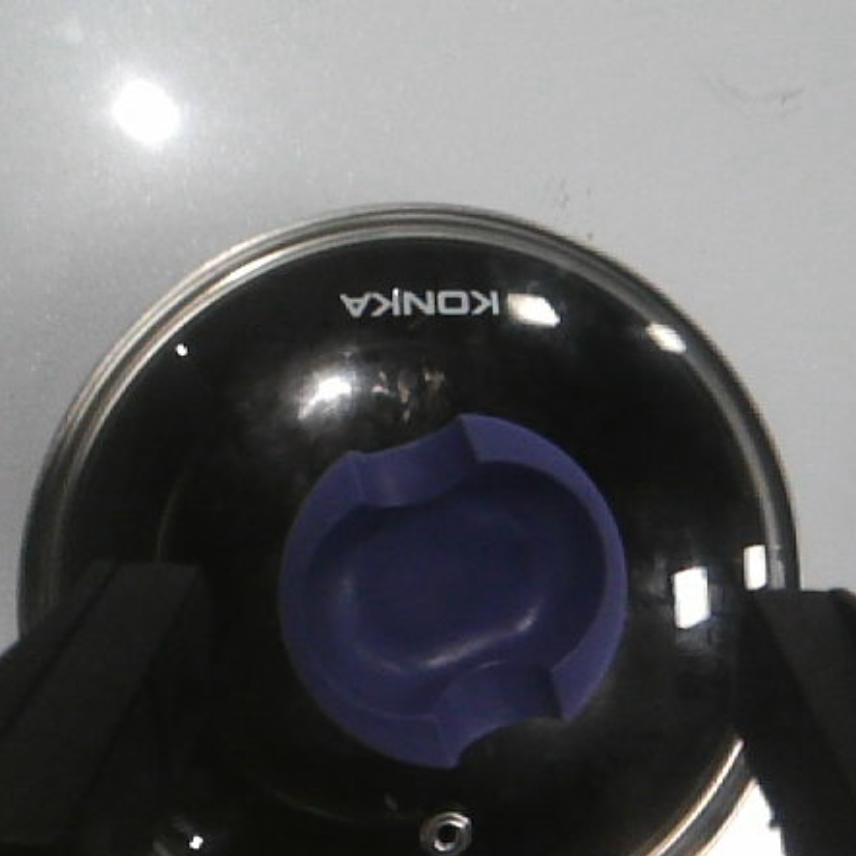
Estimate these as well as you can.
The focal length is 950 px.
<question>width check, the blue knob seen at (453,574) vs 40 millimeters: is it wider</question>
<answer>Yes</answer>
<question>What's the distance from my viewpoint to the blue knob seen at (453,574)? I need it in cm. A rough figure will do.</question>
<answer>17</answer>
